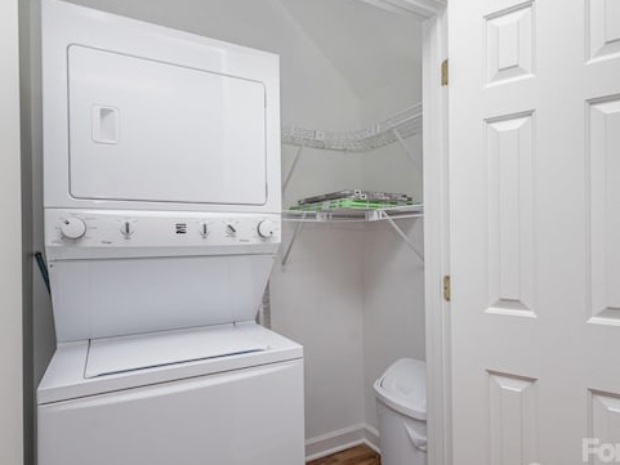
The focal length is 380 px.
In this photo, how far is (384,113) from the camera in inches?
97.1

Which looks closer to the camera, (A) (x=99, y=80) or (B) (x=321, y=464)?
(A) (x=99, y=80)

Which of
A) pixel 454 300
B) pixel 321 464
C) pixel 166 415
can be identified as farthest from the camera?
pixel 321 464

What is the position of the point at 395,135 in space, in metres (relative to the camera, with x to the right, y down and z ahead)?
(0.51, -0.58, 2.31)

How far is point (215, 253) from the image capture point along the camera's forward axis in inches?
59.3

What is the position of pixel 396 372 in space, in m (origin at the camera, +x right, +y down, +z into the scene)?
(0.43, 0.71, 1.92)

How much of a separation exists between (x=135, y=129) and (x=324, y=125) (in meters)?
1.43

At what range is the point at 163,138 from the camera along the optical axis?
1328 millimetres

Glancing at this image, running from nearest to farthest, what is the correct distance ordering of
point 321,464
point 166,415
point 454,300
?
point 166,415, point 454,300, point 321,464

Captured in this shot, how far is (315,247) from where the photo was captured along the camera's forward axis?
2.45 metres

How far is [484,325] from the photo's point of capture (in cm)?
133

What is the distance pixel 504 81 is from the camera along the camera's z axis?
4.22ft

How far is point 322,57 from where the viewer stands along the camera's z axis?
8.13ft

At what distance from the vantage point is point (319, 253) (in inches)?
97.1

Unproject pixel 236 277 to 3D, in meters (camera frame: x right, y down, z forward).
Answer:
(-0.31, 0.19, 1.59)

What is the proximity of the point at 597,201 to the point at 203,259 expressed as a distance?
4.36 ft

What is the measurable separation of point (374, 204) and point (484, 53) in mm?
918

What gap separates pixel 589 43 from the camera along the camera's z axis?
1.13 m

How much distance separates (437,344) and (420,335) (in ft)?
2.31

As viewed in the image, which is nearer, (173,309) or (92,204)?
(92,204)

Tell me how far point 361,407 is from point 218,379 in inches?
68.1

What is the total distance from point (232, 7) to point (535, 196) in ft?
5.99

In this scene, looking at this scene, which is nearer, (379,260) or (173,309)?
(173,309)
